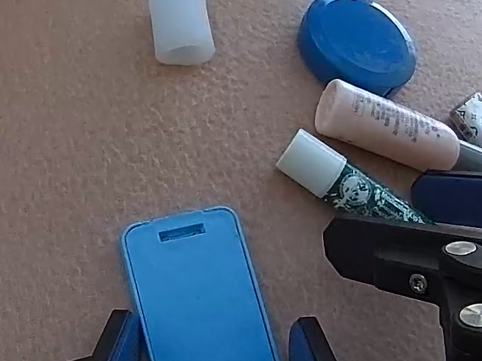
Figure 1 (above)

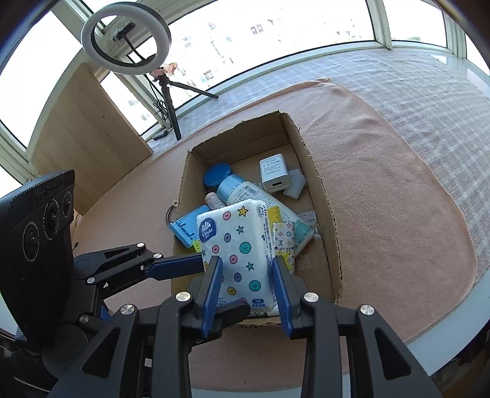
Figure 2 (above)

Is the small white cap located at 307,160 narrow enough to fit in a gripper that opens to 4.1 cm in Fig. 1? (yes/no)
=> yes
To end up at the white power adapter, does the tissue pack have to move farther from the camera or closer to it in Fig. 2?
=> farther
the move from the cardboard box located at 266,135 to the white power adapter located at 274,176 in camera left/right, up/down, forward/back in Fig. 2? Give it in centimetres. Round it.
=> right by 0 cm, then down by 8 cm, then back by 5 cm
